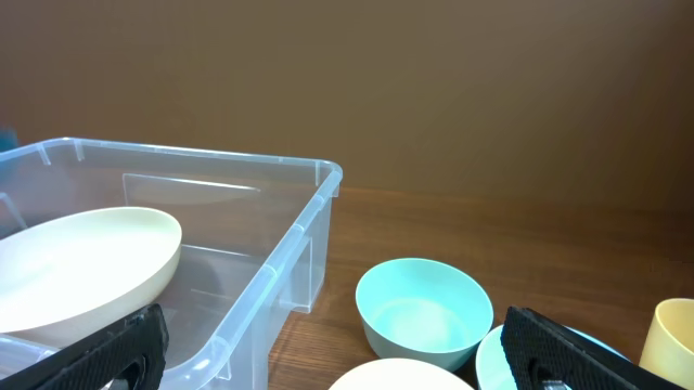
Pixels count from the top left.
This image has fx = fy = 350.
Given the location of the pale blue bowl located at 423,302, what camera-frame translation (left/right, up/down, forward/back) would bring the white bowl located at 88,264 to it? 0.363m to the right / 0.035m down / 0.019m back
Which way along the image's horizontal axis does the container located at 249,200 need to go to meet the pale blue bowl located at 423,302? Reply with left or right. right
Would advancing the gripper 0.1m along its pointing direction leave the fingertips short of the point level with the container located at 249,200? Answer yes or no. yes
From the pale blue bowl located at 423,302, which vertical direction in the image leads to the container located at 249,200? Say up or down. up
